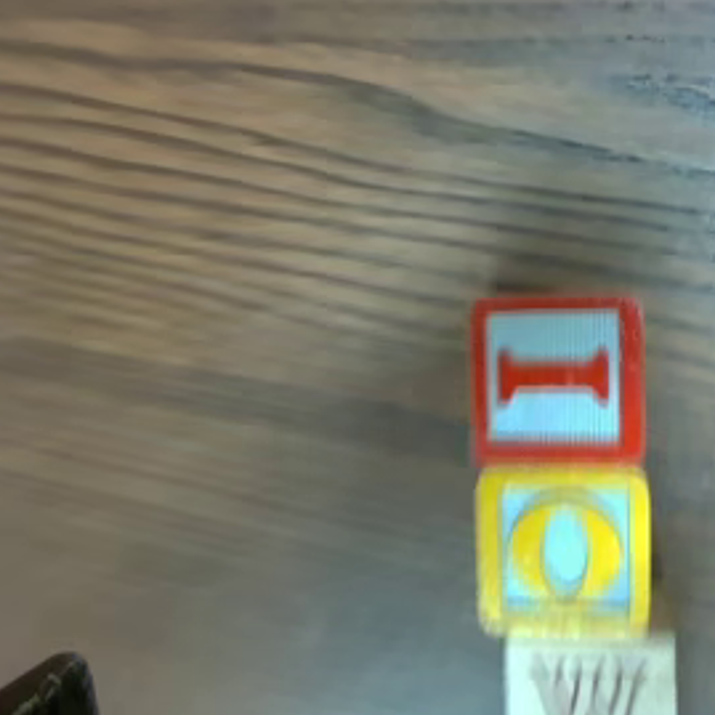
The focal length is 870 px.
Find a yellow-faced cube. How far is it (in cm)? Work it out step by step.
Pixel: (562, 514)
Edges: (479, 551), (649, 551)
Size in pixels = 649 - 479 = 170 px
Physical size ≈ 3.0 cm
Depth = focal length × physical size / size in pixels = 870 × 3.0 / 170 = 15.4 cm
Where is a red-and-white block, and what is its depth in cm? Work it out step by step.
Pixel: (556, 344)
Edges: (471, 381), (641, 378)
Size in pixels = √((641 - 471)² + (381 - 378)²) = 170 px
Physical size ≈ 2.9 cm
Depth = focal length × physical size / size in pixels = 870 × 2.9 / 170 = 14.8 cm
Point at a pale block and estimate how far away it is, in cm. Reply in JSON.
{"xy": [591, 687], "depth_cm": 15.7}
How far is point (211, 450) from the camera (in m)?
0.200
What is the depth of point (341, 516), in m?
0.195
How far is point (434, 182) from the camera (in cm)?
18.2
